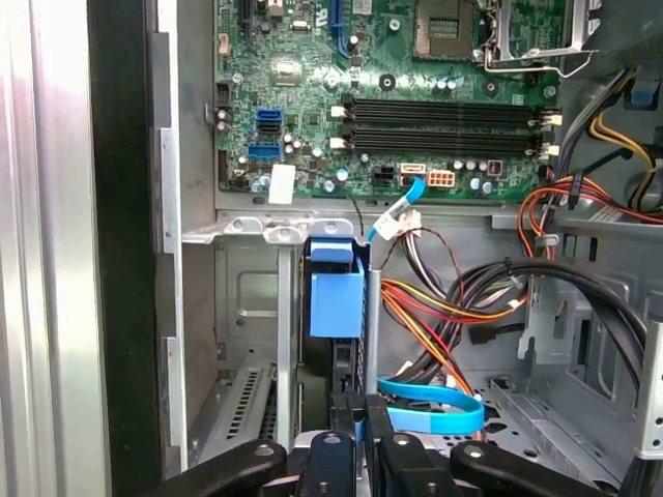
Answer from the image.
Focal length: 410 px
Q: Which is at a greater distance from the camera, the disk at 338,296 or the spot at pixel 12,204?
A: the spot at pixel 12,204
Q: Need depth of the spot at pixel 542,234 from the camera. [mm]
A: 295 millimetres
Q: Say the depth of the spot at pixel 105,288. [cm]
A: 14.6 centimetres
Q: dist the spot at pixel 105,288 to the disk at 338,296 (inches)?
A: 3.4 inches
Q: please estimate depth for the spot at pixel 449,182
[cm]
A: 29.9 centimetres
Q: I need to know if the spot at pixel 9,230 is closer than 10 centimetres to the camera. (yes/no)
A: no
